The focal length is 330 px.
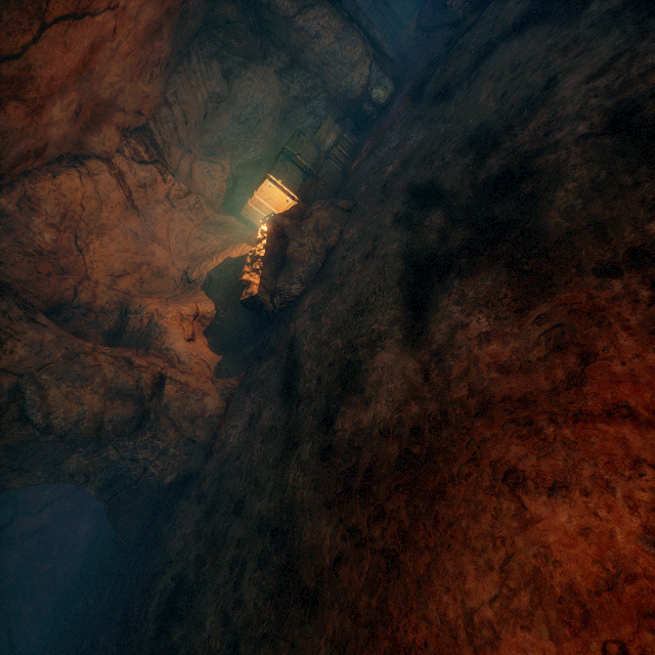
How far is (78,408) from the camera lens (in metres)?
5.52

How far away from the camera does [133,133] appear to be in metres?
8.09

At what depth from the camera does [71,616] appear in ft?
26.6

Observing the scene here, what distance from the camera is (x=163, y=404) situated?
6289 millimetres

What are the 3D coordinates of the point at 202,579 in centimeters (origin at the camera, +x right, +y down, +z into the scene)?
(-167, 336, 436)

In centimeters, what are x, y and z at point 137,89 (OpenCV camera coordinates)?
(-425, -533, 734)

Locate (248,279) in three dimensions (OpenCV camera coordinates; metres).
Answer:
(-1.89, -1.13, 7.79)

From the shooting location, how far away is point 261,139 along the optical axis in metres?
10.6

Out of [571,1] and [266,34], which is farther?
[266,34]

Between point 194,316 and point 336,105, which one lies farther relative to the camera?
point 336,105

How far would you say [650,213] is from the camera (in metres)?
2.27

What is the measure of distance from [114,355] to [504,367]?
646cm

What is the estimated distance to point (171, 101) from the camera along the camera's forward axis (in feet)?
29.2

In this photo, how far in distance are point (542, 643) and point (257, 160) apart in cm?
1204

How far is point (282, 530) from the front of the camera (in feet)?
11.8

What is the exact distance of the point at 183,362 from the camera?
7.27 metres

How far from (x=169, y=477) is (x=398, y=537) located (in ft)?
18.4

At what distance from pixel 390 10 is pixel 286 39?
10132 mm

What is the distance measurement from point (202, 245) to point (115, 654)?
30.4 ft

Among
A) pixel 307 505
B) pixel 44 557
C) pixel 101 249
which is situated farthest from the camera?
pixel 44 557

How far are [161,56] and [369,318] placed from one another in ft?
26.1

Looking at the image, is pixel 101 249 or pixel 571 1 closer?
pixel 571 1

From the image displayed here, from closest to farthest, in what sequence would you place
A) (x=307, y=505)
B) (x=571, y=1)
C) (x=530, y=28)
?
(x=307, y=505) < (x=571, y=1) < (x=530, y=28)
